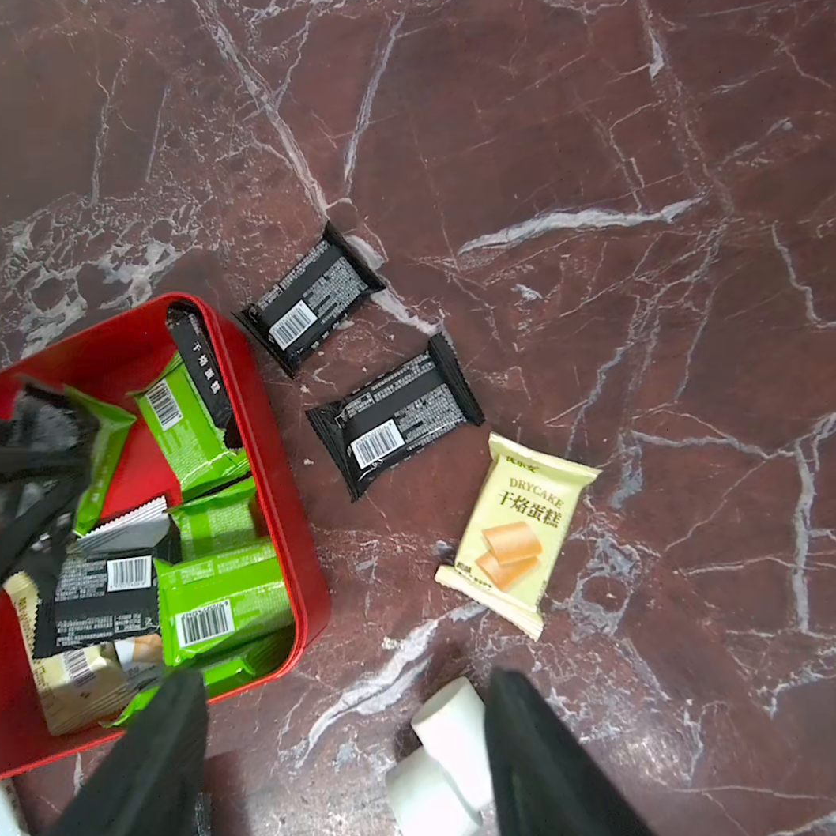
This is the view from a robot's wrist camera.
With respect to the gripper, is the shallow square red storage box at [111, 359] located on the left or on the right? left
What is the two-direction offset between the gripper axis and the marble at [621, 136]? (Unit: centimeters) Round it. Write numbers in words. right by sixteen centimetres / up by seven centimetres
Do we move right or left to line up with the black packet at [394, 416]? right
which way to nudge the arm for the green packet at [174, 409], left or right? left
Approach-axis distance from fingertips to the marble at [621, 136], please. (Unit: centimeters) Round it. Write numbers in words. twenty-seven centimetres
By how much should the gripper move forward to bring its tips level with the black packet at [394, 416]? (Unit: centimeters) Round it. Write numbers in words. nineteen centimetres
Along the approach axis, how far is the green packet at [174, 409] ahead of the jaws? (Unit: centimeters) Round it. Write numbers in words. twenty-one centimetres
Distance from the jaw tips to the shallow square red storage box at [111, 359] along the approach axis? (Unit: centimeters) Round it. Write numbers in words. twenty-three centimetres
